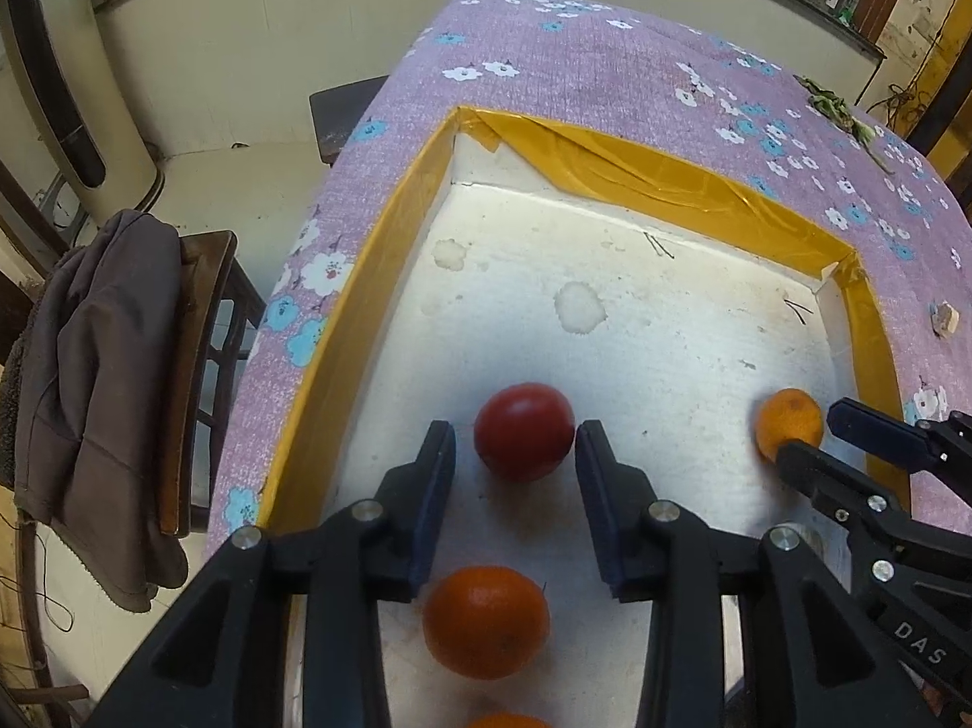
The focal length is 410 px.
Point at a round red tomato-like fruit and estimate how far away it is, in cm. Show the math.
Position in the image: (523, 432)
Edge pixels: (481, 458), (570, 405)
Apparent size = √((570 - 481)² + (458 - 405)²) = 104 px
True size ≈ 3.1 cm
Depth = focal length × true size / apparent size = 410 × 3.1 / 104 = 12.2 cm
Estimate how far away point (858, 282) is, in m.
0.165
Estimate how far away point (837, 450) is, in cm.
15.1
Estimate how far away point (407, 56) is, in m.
0.273
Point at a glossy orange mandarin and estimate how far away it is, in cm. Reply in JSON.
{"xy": [485, 622], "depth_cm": 8.2}
